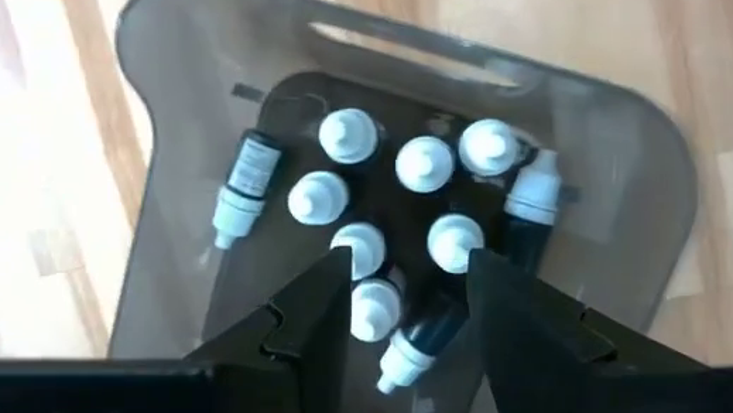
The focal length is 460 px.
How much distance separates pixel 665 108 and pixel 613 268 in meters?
0.06

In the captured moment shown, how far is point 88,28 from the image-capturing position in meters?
0.20

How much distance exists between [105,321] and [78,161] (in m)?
0.07

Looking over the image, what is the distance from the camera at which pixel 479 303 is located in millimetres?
95

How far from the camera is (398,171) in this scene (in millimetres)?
140

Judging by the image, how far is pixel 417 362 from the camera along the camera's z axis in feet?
0.55

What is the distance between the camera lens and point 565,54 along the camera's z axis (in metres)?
0.17

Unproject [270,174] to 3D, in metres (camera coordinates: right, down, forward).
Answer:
(-0.035, -0.012, 0.170)

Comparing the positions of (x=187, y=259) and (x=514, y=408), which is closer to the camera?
(x=514, y=408)

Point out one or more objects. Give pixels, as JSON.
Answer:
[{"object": "clear plastic bin", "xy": [627, 118]}]

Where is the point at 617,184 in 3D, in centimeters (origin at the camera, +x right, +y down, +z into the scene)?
(9.4, -0.8, 16.8)

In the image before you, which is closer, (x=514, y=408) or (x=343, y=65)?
(x=514, y=408)

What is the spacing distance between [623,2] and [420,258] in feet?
0.39

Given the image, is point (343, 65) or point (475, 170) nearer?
point (475, 170)

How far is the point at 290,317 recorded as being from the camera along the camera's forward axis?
2.81 inches

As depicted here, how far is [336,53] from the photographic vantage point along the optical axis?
0.590 ft

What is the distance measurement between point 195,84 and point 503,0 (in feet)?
0.42

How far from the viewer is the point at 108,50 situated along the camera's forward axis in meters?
0.20
